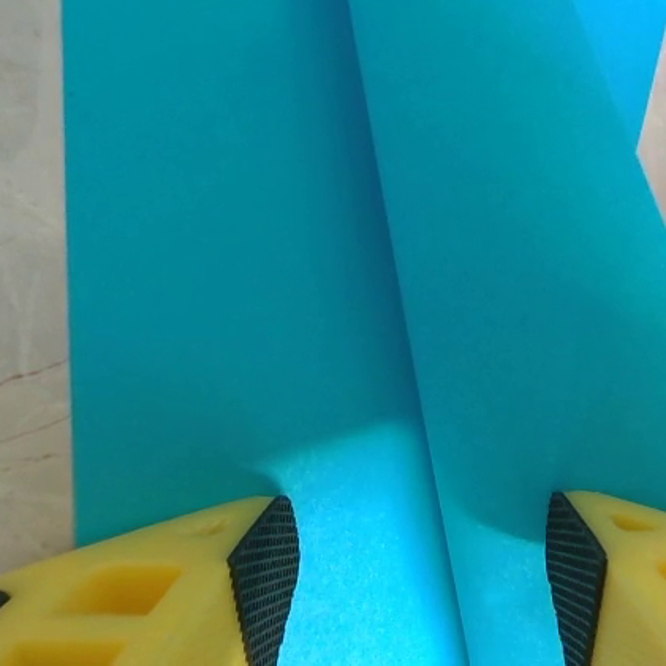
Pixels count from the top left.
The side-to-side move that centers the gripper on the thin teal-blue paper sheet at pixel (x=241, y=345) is 22 millimeters to the left.
